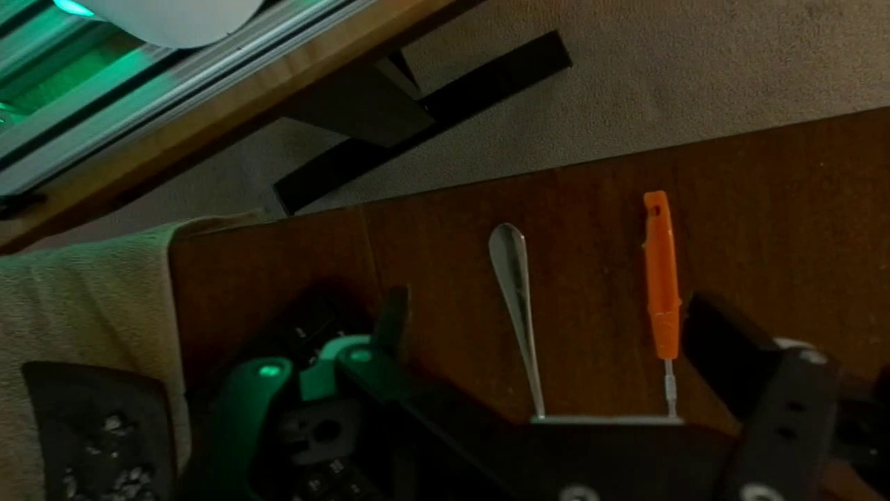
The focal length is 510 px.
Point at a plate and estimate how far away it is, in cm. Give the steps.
Position in the image: (98, 380)
Opposite edges: (38, 431), (172, 431)
Span in the image = 172 - 38 = 134 px
Physical span ≈ 9.6 cm
Depth = focal length * physical span / span in the image = 510 * 9.6 / 134 = 36.5 cm
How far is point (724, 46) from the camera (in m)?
1.005
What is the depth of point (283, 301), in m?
0.358
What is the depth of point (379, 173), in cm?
110.6
